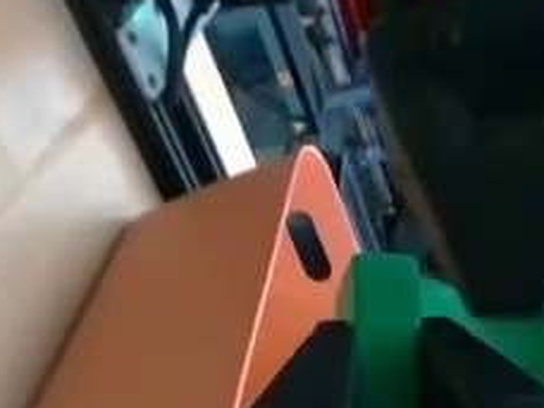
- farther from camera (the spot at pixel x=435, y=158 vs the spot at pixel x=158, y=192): The spot at pixel x=158, y=192
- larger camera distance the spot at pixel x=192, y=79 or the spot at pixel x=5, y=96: The spot at pixel x=192, y=79
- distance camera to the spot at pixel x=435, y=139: 13.8 cm
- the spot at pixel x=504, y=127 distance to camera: 13.5 cm
